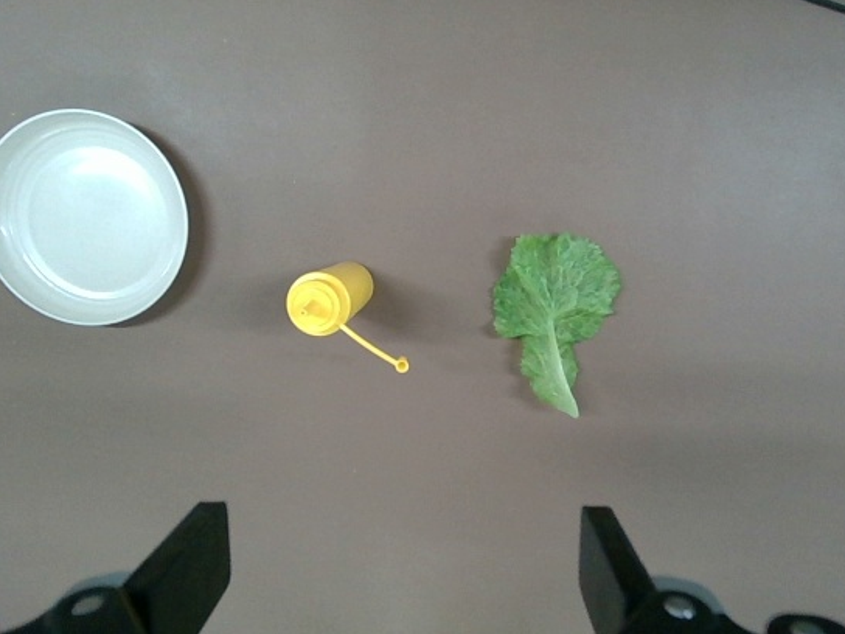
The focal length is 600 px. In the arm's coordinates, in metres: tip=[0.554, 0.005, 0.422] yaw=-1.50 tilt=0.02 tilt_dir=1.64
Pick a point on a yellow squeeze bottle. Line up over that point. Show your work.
Yellow squeeze bottle: at (326, 297)
Spot straight below the gripper: (444, 311)
Offset right in the picture ≈ -0.081 m
Offset up in the picture ≈ 0.033 m
Picture right, in the arm's axes = (cos(yaw), sin(yaw)) = (cos(-1.50), sin(-1.50)) = (0.071, -0.997)
Picture up, in the arm's axes = (-sin(yaw), cos(yaw)) = (0.997, 0.071)
Move = offset right * picture right + offset up * picture up = -0.081 * (0.071, -0.997) + 0.033 * (0.997, 0.071) = (0.027, 0.083) m
New position = tip + move = (0.554, 0.005) + (0.027, 0.083) = (0.581, 0.088) m
Length of the move = sqrt(0.027^2 + 0.083^2) = 0.087 m
Lined up before moving (within 0.02 m)? 0.087 >= 0.02, so no
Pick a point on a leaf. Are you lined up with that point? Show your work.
Leaf: at (558, 289)
Spot straight below the gripper: (444, 311)
Offset right in the picture ≈ 0.108 m
Offset up in the picture ≈ 0.022 m
Picture right, in the arm's axes = (cos(yaw), sin(yaw)) = (cos(-1.50), sin(-1.50)) = (0.071, -0.997)
Picture up, in the arm's axes = (-sin(yaw), cos(yaw)) = (0.997, 0.071)
Move = offset right * picture right + offset up * picture up = 0.108 * (0.071, -0.997) + 0.022 * (0.997, 0.071) = (0.030, -0.106) m
New position = tip + move = (0.554, 0.005) + (0.030, -0.106) = (0.584, -0.101) m
Length of the move = sqrt(0.030^2 + (-0.106)^2) = 0.110 m
Lined up (within 0.02 m)? 0.110 >= 0.02, so no
